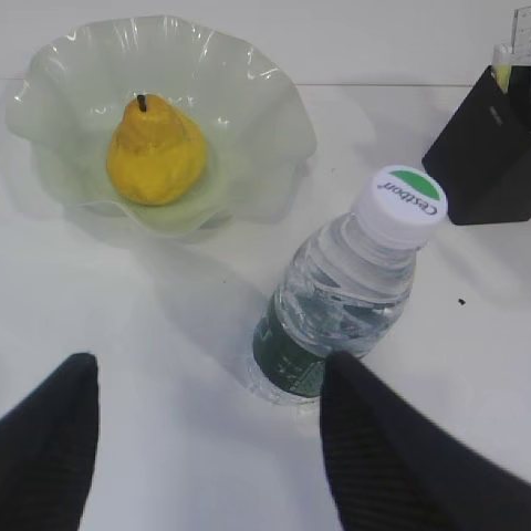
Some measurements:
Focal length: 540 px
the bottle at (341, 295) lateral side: right
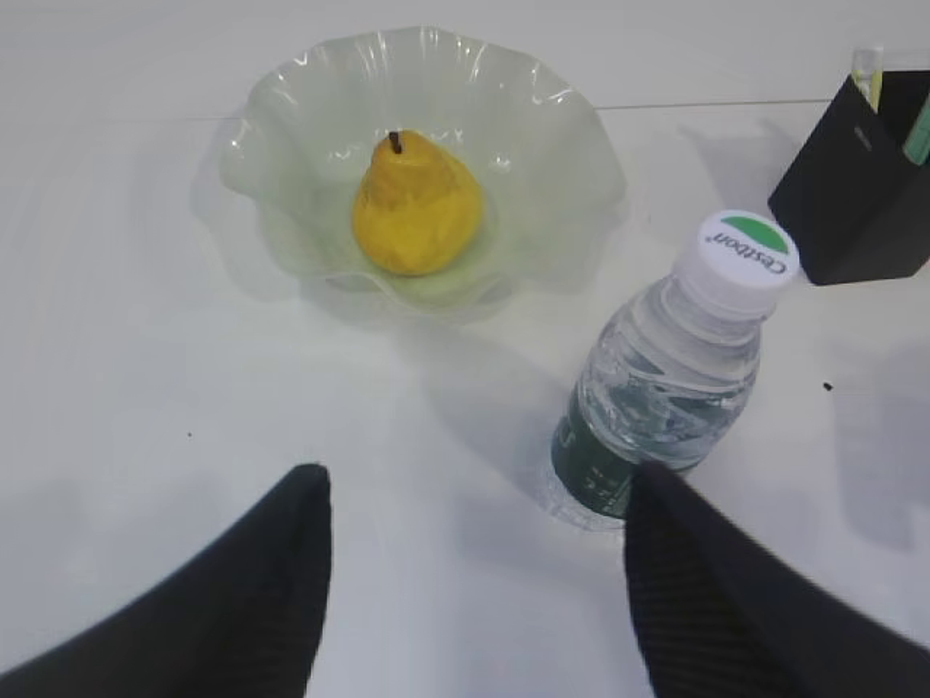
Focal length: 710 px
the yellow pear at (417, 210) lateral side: left
